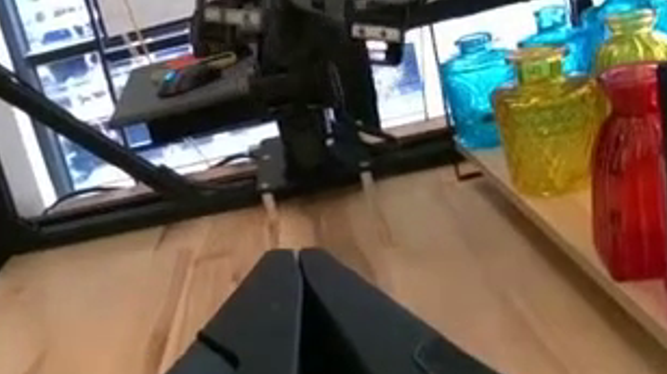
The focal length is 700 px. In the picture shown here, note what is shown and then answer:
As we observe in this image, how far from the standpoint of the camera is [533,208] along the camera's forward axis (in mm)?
523

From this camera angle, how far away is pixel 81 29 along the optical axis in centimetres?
334.2

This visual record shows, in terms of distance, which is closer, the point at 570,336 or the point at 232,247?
the point at 570,336

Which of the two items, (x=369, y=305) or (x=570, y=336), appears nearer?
(x=369, y=305)

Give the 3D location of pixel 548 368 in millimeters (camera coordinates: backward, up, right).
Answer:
(-422, -102, 119)

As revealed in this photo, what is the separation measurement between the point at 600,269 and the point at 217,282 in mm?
311

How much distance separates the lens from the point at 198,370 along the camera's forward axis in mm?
67

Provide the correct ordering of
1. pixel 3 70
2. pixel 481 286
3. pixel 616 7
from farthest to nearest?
pixel 3 70
pixel 616 7
pixel 481 286

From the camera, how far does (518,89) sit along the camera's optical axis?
527 millimetres

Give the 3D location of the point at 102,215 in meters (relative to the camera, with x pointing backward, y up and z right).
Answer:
(-0.805, -0.033, -0.273)

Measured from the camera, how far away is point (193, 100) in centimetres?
112.2

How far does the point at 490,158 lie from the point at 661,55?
160 mm

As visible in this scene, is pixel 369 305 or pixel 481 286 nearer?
pixel 369 305

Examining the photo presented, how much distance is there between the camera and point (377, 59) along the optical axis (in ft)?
2.02

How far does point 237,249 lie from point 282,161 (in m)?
0.17

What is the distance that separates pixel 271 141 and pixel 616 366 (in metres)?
0.56

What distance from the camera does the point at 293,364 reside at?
6.9cm

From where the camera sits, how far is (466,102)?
0.65 meters

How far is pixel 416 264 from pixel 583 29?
25.2 centimetres

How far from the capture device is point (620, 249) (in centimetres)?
40.9

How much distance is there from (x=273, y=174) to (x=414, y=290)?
294 mm

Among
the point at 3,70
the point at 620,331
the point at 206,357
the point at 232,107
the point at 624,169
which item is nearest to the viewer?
the point at 206,357

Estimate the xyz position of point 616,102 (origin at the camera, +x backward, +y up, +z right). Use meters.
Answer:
(-0.397, 0.046, 0.148)
